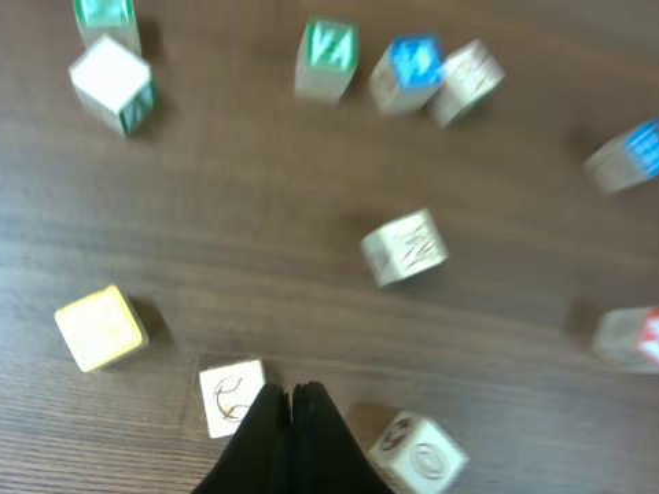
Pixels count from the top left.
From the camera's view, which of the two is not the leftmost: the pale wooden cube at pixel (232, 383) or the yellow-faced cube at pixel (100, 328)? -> the pale wooden cube
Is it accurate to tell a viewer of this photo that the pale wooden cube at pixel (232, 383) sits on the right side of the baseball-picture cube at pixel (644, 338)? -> no
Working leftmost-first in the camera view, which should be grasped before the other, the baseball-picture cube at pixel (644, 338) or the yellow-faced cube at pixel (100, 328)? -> the yellow-faced cube
